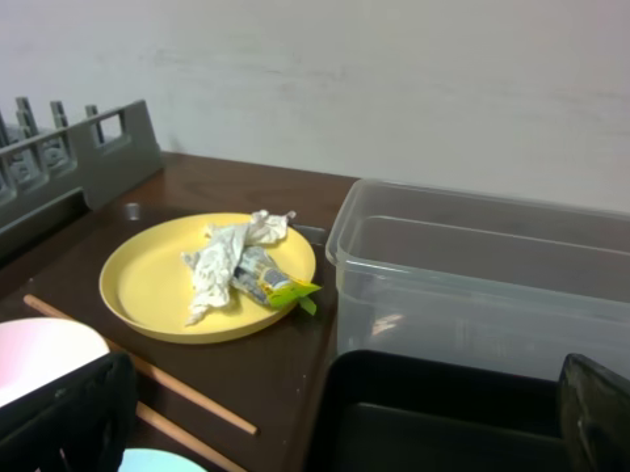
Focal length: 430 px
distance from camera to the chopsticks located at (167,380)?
~30.1 centimetres
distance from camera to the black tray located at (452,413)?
~27.5 centimetres
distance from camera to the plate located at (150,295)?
~37.7 centimetres
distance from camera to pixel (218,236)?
~40.8 centimetres
